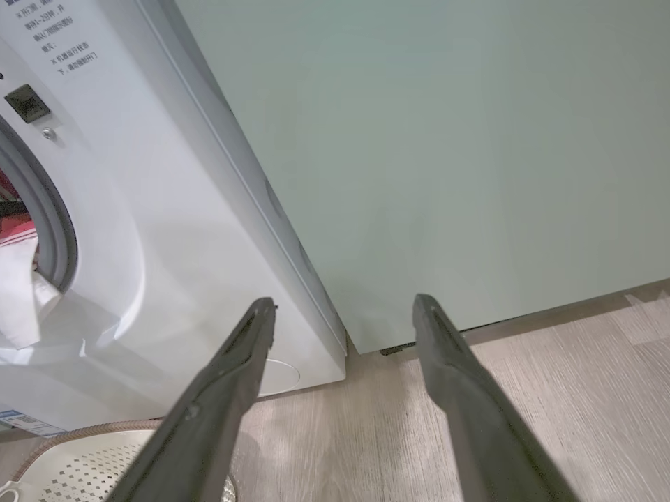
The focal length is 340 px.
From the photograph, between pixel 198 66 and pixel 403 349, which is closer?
pixel 198 66

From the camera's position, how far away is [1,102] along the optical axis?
231 mm

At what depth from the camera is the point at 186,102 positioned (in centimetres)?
23.5

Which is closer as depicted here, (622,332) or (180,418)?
(180,418)

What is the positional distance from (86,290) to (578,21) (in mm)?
498

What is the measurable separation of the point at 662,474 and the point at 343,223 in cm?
44.0

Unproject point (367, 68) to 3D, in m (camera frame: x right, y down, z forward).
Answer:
(0.022, -0.120, 0.224)

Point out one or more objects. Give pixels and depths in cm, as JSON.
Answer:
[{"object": "grey rubber gasket", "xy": [51, 203], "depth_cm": 29.0}, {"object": "washing machine", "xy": [174, 210], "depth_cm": 28.0}]

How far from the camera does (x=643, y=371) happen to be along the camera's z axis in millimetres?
420

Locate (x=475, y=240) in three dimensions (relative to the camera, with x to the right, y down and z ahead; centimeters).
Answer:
(14.0, -1.0, 33.7)

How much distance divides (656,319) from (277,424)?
57.2 cm

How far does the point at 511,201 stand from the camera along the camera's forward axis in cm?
30.8

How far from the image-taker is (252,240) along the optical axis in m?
0.311

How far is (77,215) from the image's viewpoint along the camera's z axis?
0.302m

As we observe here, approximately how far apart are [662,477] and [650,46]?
0.427 m

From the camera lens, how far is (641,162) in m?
0.289

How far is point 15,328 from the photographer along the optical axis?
0.347m

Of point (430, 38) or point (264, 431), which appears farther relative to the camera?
point (264, 431)
